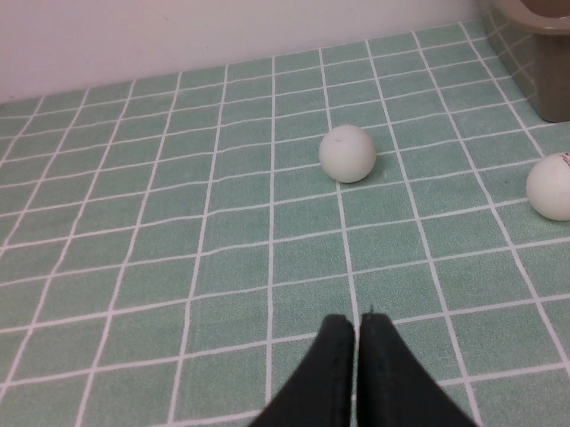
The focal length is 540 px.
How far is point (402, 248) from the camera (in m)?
0.32
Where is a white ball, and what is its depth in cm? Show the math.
Position in the image: (564, 177)
Edges: (563, 153), (563, 220)
Size in the image = 220 - 153 = 67 px
Real size ≈ 3.9 cm
Distance = focal length * real size / size in the image = 540 * 3.9 / 67 = 31.4 cm
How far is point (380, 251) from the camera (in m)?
0.33
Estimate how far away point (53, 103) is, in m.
0.55
